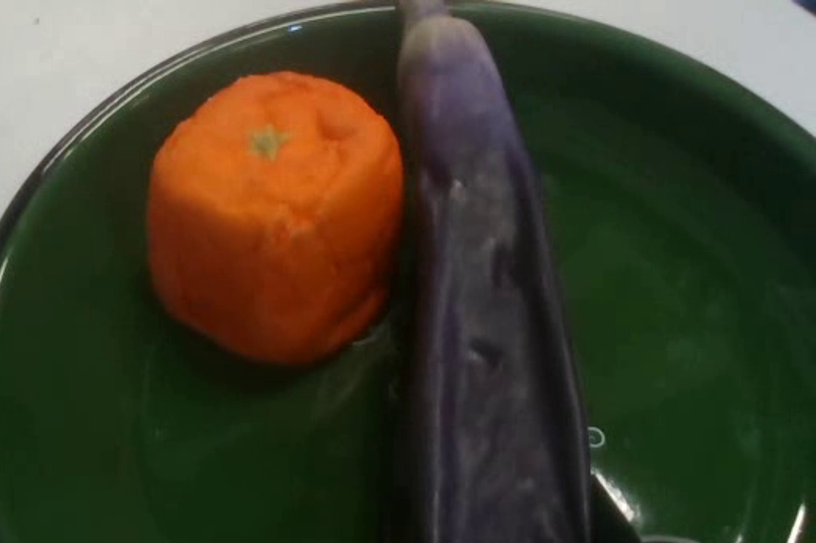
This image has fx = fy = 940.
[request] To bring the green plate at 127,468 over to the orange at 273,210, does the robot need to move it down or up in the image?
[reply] up
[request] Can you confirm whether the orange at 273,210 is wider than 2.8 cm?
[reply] yes
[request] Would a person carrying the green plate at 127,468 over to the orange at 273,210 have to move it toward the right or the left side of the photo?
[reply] right
